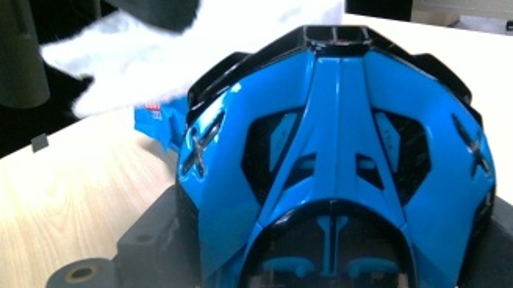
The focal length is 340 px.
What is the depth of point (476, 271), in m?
0.08
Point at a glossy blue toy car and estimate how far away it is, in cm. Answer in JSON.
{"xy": [324, 135], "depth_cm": 6.0}
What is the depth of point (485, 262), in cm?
7.5
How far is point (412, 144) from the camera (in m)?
0.06
